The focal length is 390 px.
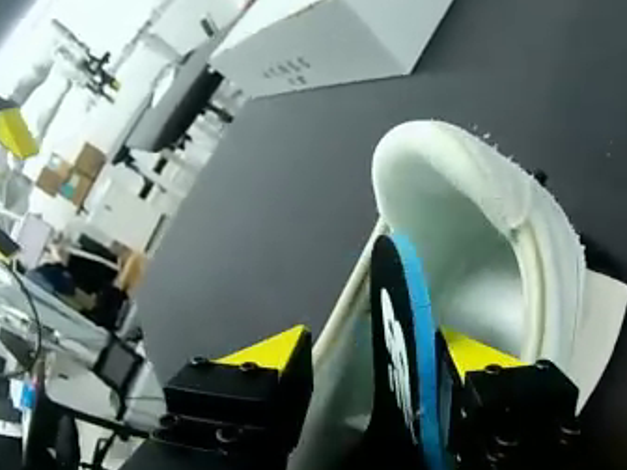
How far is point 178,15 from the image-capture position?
3970 mm

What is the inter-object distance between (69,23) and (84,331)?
3570 mm

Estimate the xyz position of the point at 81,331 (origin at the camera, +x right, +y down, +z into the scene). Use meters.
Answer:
(-1.202, 0.515, 1.737)

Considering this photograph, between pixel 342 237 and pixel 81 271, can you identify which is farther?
pixel 81 271

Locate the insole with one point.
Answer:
[415, 366]

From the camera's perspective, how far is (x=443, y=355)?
98mm

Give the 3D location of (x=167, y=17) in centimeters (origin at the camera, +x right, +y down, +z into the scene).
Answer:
(-181.5, -244.4, 390.1)

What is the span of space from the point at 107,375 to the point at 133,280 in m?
1.094

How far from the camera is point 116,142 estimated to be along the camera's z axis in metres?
2.981

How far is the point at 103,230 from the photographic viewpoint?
3.238 metres

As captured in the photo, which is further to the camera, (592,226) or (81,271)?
(81,271)

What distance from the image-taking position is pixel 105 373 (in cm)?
160.2

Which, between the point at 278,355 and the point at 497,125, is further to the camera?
the point at 497,125

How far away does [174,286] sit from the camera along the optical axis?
0.508 metres

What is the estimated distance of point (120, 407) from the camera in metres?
1.596

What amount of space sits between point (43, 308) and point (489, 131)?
2.088m

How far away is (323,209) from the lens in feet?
1.087

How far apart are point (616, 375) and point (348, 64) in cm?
35.4
